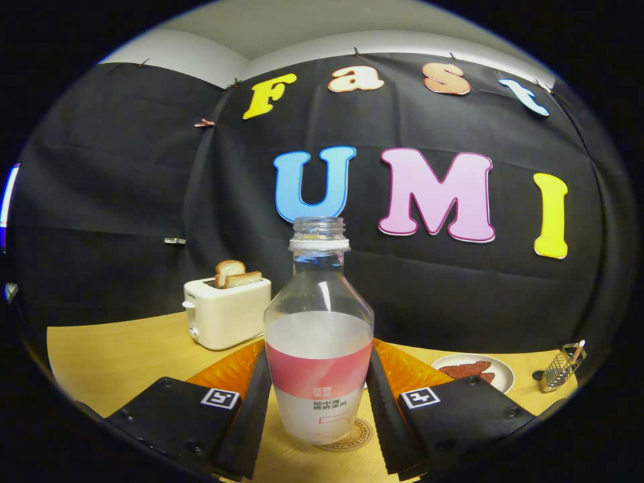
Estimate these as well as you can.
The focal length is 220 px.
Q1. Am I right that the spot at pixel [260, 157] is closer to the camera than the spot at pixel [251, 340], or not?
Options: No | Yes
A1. No

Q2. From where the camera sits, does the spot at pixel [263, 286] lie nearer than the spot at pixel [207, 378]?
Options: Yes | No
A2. No

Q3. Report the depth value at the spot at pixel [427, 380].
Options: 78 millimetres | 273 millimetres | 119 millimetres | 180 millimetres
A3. 78 millimetres

